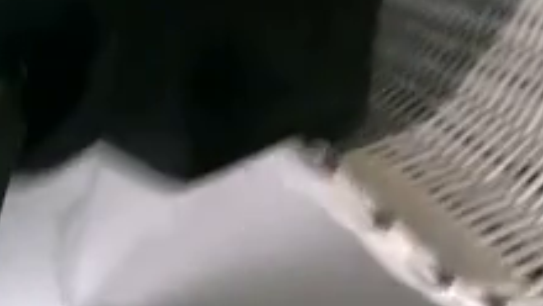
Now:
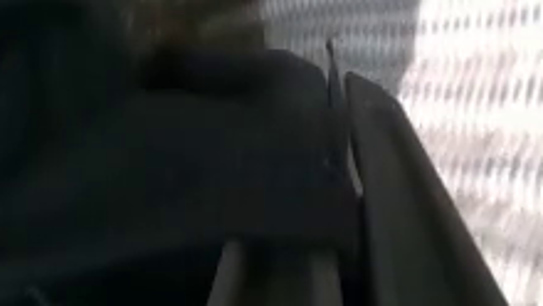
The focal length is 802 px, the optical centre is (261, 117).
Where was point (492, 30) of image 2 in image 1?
out of view
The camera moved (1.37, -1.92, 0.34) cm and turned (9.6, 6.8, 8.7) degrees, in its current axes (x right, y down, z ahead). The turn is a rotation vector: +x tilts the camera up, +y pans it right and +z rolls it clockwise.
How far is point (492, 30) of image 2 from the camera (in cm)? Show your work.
Same point in image 1: out of view, so can't triangulate
Depth ≈ 41.3 cm
